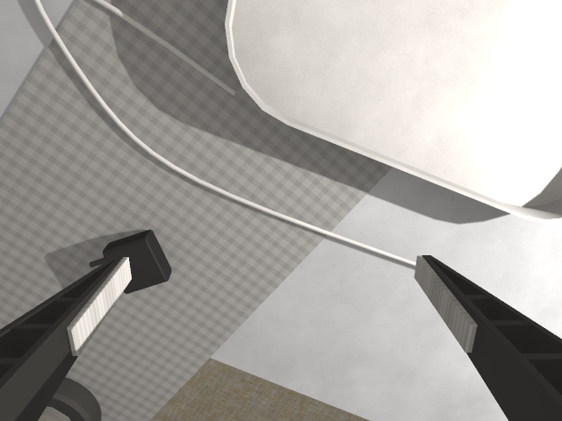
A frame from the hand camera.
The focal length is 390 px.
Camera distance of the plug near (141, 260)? about 0.282 m
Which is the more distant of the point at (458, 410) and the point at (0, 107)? the point at (458, 410)
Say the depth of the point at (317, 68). about 0.257 m
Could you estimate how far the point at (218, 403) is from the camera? about 1.507 m
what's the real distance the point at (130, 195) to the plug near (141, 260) about 0.048 m
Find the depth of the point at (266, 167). about 0.282 m
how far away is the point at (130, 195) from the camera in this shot about 0.284 m
